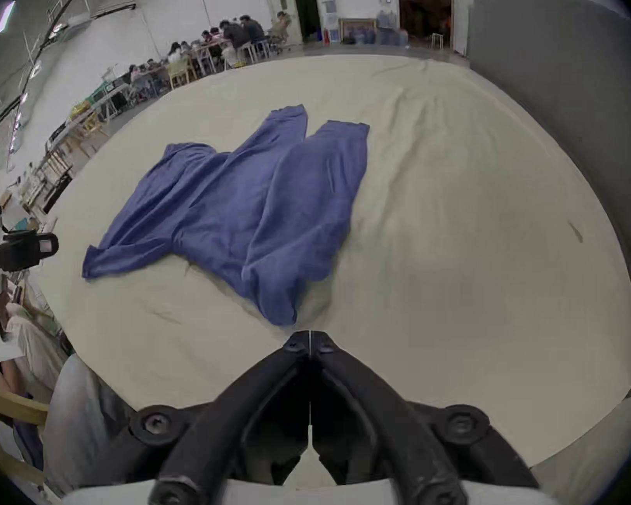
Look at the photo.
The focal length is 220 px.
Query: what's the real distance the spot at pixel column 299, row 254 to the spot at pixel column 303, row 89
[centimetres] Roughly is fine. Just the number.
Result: 57
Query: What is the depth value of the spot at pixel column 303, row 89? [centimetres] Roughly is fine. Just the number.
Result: 53
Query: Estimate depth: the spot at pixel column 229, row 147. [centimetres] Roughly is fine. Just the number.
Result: 39
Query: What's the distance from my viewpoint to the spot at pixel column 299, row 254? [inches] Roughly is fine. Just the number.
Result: 9
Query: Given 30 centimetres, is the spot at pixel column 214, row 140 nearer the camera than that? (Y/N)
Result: N
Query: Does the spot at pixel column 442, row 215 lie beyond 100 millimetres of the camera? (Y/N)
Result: Y
